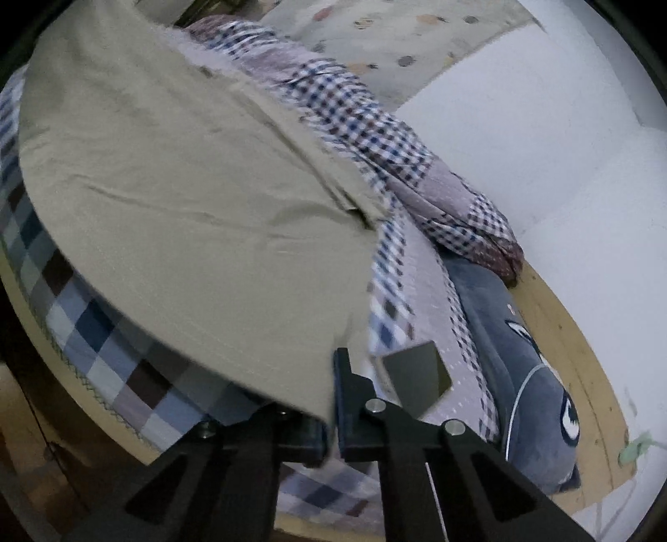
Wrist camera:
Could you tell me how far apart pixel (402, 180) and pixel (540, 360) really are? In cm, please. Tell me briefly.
About 75.6 centimeters.
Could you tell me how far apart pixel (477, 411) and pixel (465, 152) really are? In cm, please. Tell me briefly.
About 135.3 centimeters.
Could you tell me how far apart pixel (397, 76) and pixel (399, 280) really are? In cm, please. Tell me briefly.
About 128.5 centimeters.
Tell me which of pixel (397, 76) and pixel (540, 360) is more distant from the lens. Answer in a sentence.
Pixel (397, 76) lies farther out.
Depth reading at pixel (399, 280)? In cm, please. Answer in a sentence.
That's 45.5 centimeters.
